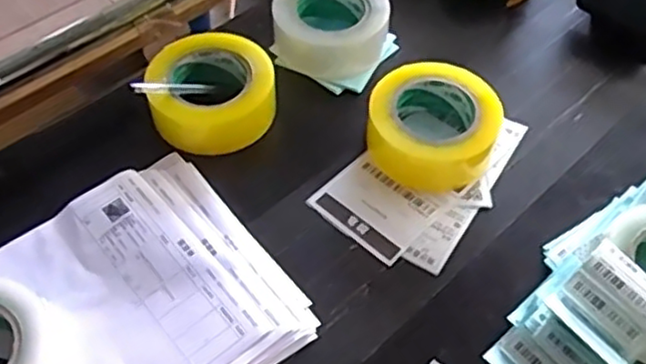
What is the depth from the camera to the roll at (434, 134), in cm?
63.3
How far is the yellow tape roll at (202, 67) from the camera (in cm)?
63.0
